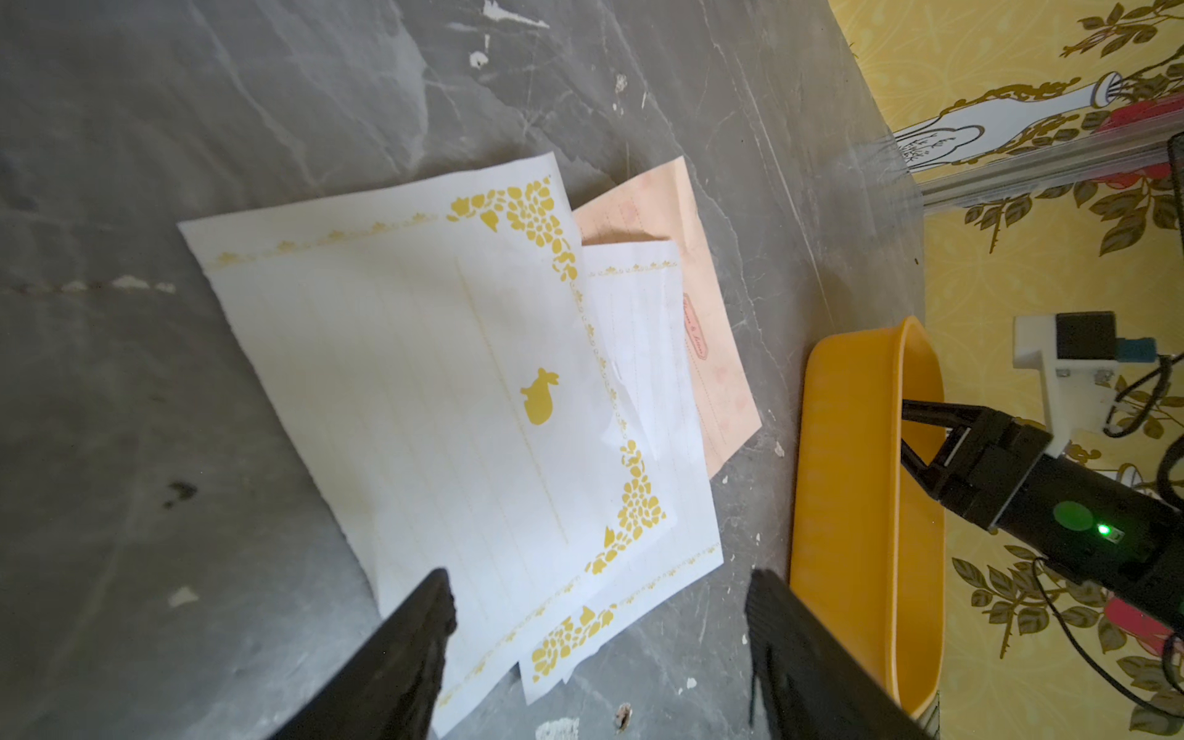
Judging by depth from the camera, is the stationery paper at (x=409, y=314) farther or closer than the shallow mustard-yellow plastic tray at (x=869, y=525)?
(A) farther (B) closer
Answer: (B)
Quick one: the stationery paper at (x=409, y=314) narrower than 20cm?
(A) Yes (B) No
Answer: (A)
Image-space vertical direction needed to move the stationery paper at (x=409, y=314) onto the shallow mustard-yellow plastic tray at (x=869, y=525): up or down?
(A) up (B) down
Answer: (B)
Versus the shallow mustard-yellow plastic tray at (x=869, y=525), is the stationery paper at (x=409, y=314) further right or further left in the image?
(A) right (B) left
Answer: (B)
